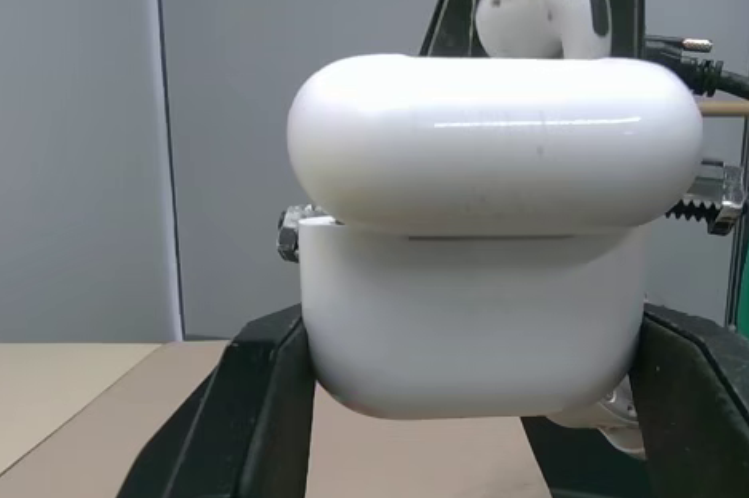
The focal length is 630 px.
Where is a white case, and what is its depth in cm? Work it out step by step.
Position in the image: (481, 248)
Edge pixels: (488, 415), (496, 58)
Size in the image = √((496 − 488)² + (415 − 58)²) = 357 px
Actual size ≈ 4.8 cm
Depth = focal length × actual size / size in the image = 630 × 4.8 / 357 = 8.5 cm
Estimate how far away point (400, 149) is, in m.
0.066
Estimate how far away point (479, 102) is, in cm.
6.7
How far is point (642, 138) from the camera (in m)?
0.069
